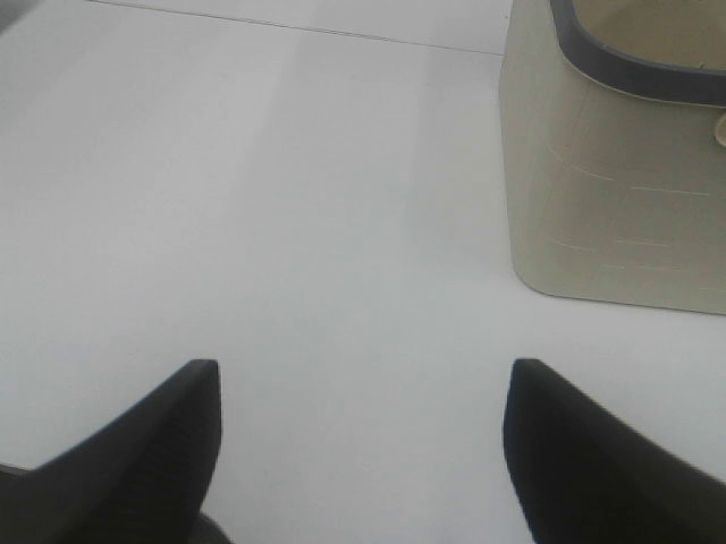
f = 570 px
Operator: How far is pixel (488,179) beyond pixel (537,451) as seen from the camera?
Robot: 16.8 in
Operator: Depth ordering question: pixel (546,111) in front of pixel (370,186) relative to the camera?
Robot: Yes
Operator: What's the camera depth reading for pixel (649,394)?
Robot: 15.4 in
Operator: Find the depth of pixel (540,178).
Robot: 15.2 in
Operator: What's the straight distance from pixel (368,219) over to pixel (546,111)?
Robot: 7.0 in
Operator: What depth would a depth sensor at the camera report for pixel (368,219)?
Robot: 19.3 in
